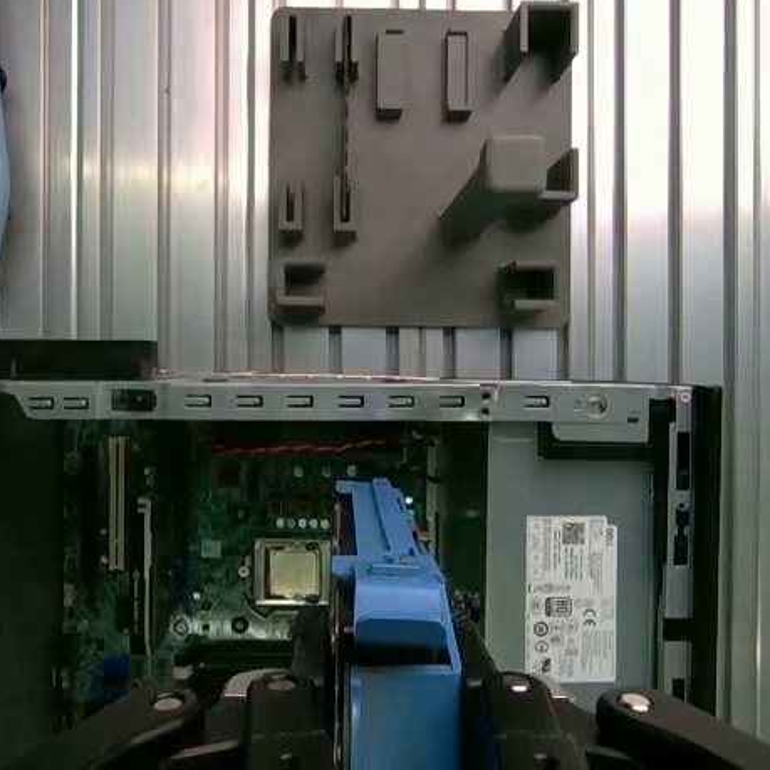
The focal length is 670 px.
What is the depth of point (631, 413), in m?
0.29
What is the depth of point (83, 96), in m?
0.45
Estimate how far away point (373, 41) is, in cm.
44.6
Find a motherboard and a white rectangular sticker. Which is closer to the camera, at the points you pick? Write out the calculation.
Motherboard: pixel (198, 527), depth: about 44.3 cm
White rectangular sticker: pixel (571, 577), depth: about 30.6 cm
Depths: 30.6 < 44.3
Closer to the camera: white rectangular sticker
